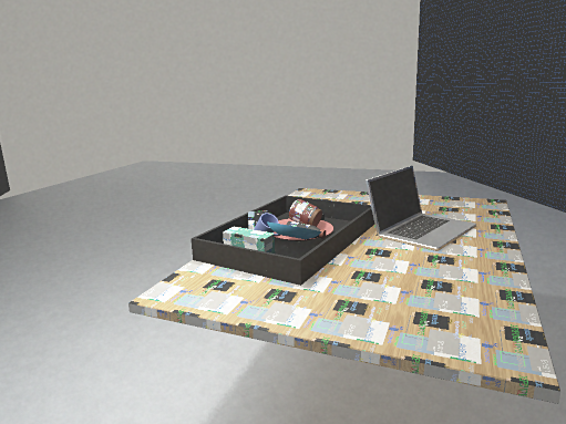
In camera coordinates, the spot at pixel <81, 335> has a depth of 7.3 feet.
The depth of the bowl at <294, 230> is 4.4 feet.
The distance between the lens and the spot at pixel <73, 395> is 5.9 feet.
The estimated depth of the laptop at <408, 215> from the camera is 5.6 feet.
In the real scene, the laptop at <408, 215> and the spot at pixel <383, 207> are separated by 0.5 feet, point to point.
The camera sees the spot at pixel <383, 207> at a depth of 5.3 feet.
